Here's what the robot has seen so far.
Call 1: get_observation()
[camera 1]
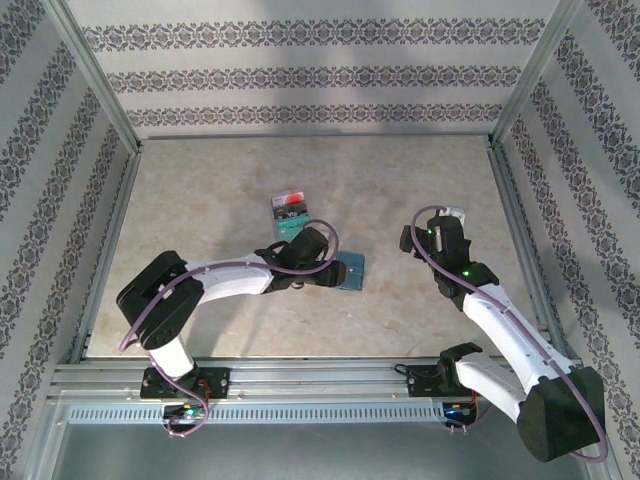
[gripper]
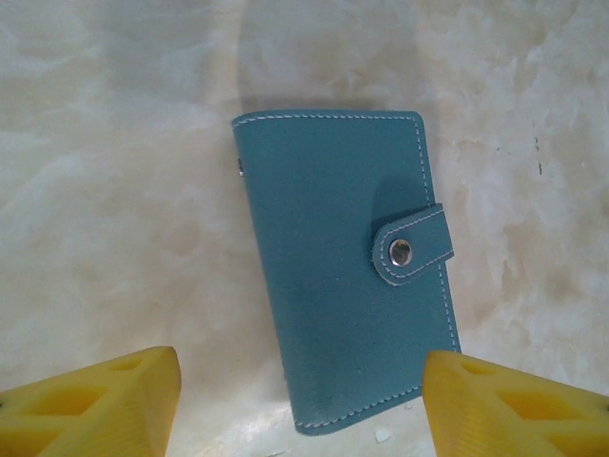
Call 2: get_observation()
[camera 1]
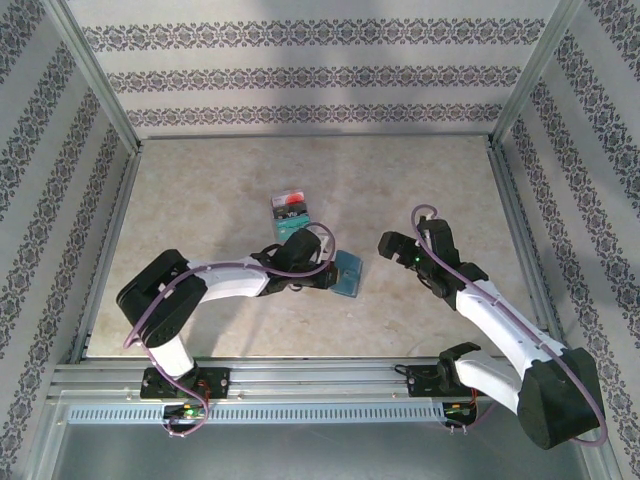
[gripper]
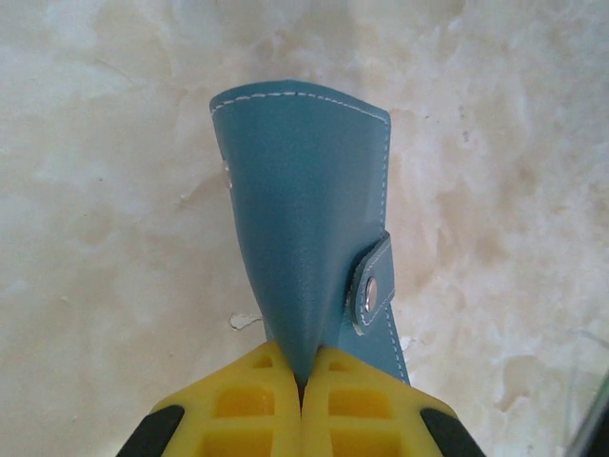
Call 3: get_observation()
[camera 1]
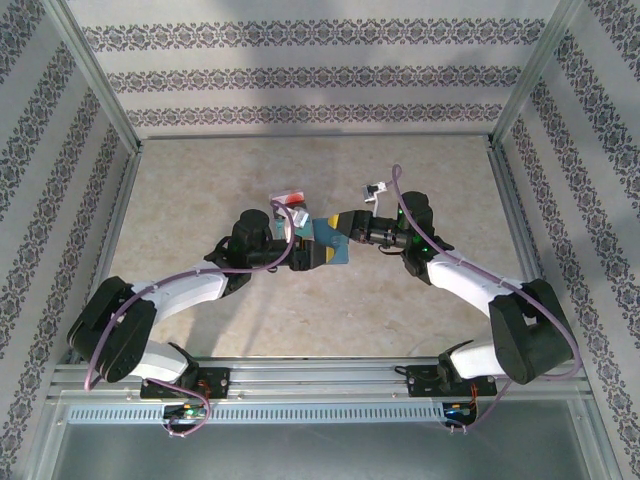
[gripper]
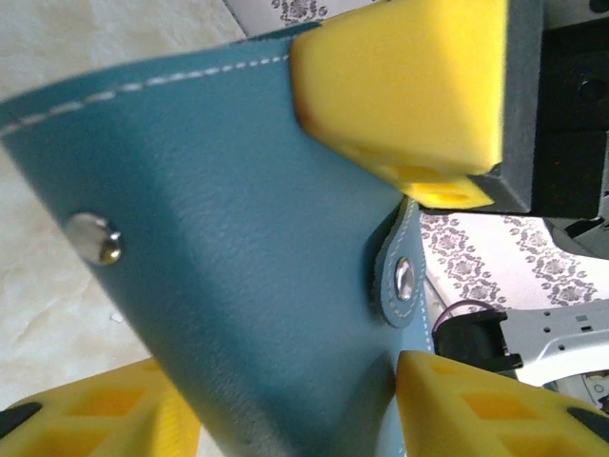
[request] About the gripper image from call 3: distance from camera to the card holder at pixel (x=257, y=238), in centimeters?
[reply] 5.5 cm
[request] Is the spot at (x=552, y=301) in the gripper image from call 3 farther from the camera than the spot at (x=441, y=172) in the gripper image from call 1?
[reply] Yes
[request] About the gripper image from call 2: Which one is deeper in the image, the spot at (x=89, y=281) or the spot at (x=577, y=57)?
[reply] The spot at (x=577, y=57)
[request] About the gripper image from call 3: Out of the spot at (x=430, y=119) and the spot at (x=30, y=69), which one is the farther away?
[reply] The spot at (x=30, y=69)
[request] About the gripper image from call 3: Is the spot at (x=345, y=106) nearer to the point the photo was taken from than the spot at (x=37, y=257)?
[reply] Yes
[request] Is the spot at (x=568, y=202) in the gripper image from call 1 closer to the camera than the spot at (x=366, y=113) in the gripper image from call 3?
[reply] No
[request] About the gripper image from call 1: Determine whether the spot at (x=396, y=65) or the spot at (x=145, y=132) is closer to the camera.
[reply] The spot at (x=145, y=132)
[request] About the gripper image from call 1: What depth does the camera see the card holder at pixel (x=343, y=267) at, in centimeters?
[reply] 12.6 cm
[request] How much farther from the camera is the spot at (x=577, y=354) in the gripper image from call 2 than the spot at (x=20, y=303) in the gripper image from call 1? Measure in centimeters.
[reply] 15.4 cm
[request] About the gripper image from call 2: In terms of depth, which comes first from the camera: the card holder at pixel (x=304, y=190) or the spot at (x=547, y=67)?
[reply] The card holder at pixel (x=304, y=190)
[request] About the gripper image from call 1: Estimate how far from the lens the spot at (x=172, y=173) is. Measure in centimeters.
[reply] 12.6 cm
